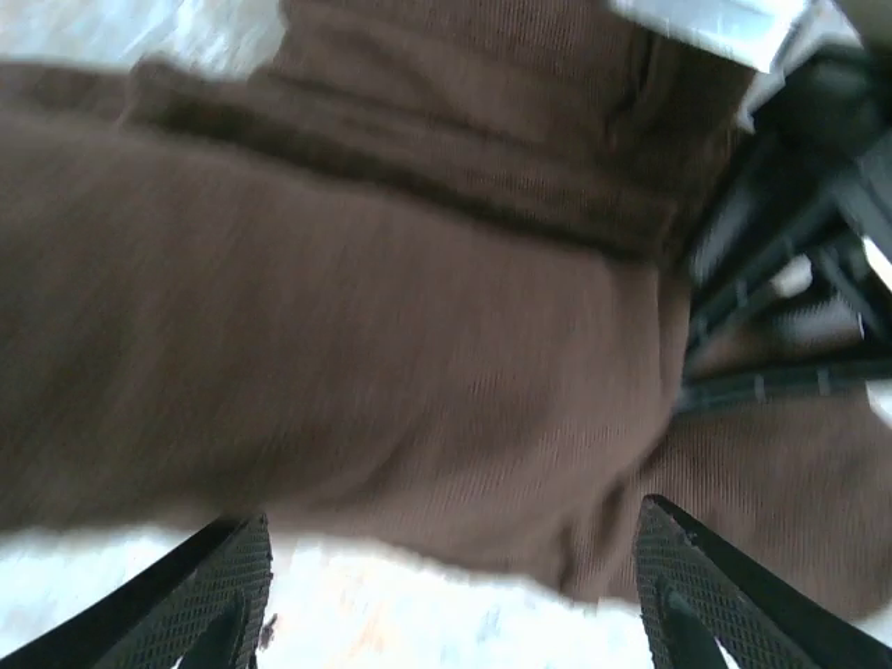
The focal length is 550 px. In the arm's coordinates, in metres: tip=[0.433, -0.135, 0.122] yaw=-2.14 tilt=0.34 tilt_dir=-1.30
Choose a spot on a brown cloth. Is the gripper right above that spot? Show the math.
Brown cloth: pixel (349, 308)
Spot straight below the gripper: (426, 466)
Offset right in the picture: about -0.014 m
Offset up in the picture: about 0.033 m
Picture right, in the arm's axes = (cos(yaw), sin(yaw)) = (cos(-2.14), sin(-2.14)) = (-0.539, -0.842)
Picture up, in the arm's axes = (-sin(yaw), cos(yaw)) = (0.842, -0.539)
Move = offset right * picture right + offset up * picture up = -0.014 * (-0.539, -0.842) + 0.033 * (0.842, -0.539) = (0.035, -0.006) m
Goal = tip + move = (0.433, -0.135) + (0.035, -0.006) = (0.468, -0.141) m
Distance to move = sqrt(0.035^2 + (-0.006)^2) = 0.036 m
Lined up (within 0.02 m)? 0.036 >= 0.02, so no
